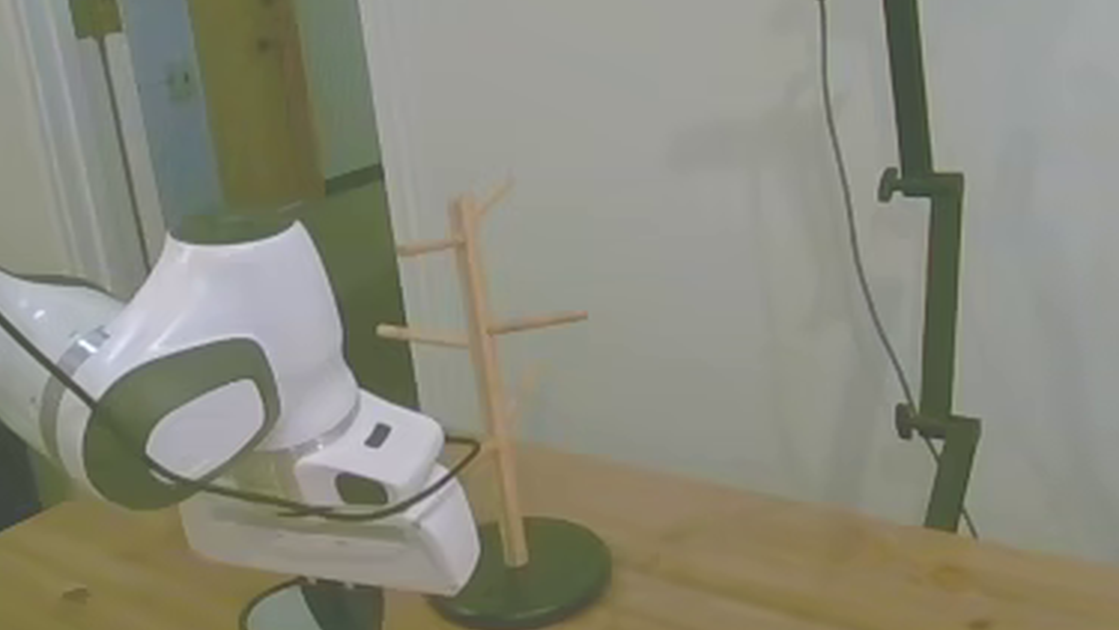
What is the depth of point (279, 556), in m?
0.759
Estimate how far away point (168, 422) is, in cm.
59.1
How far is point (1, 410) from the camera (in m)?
0.660
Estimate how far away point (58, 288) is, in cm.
68.2
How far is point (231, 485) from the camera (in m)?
0.741
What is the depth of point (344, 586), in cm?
76.2
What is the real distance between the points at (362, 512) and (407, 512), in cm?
2.9
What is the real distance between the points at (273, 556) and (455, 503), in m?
0.139
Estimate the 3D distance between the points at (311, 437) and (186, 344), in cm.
10.4
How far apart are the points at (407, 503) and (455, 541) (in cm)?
4.8
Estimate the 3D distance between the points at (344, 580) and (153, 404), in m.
0.233
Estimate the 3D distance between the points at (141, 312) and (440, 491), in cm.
20.8
